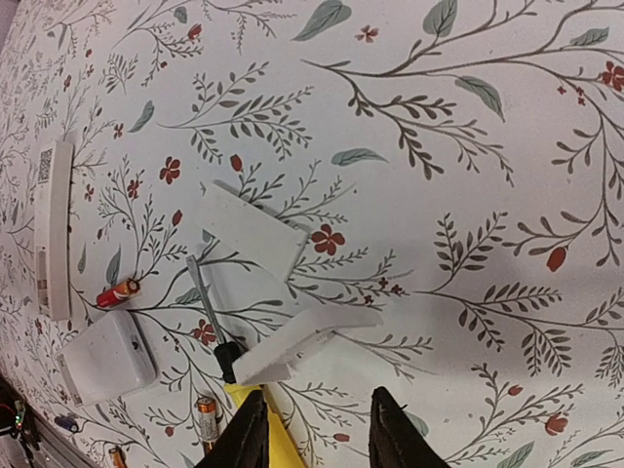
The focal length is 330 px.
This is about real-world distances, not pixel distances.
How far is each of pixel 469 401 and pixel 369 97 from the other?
14.5 centimetres

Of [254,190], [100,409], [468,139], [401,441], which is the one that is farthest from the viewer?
[100,409]

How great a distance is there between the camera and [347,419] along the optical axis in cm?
14.5

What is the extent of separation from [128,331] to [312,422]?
0.12 m

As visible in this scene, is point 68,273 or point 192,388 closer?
point 192,388

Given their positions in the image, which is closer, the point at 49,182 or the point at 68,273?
the point at 49,182

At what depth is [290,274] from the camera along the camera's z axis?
6.08 inches

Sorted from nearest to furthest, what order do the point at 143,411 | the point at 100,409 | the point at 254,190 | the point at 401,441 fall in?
1. the point at 401,441
2. the point at 254,190
3. the point at 143,411
4. the point at 100,409

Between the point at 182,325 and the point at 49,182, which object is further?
the point at 49,182

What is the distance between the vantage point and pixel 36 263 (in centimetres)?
21.6

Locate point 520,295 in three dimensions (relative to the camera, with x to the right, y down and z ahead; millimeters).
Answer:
(86, 26, 119)

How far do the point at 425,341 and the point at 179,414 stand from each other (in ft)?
0.53

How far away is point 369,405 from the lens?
0.14 m

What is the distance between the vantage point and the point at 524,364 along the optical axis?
11.7 centimetres

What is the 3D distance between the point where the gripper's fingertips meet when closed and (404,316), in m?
0.06

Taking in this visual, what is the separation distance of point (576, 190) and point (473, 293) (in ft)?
0.21

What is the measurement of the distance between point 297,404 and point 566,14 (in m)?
0.24

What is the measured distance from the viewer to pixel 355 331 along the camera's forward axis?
0.14m

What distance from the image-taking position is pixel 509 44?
11.8 cm

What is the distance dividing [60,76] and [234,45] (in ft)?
0.77

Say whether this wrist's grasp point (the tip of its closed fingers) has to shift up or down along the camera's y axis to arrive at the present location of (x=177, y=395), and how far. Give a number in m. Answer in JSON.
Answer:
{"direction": "down", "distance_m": 0.051}

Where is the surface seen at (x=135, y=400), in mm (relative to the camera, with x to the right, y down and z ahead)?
(-131, 123, 198)

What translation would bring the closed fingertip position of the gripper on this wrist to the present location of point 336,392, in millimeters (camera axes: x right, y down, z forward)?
(10, 24, 53)

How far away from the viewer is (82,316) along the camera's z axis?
0.721 ft

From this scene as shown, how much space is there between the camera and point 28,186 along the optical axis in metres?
0.26

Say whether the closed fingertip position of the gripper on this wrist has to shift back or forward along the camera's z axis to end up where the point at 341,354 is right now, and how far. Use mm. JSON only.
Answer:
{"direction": "forward", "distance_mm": 53}

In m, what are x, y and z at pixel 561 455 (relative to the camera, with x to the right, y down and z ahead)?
(0.121, 0.110, 0.106)
